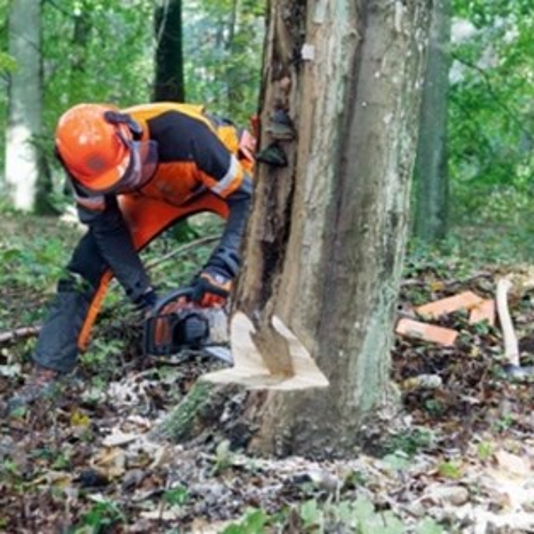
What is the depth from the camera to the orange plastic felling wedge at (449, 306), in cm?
484.0
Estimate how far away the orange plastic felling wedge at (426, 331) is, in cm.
439.1
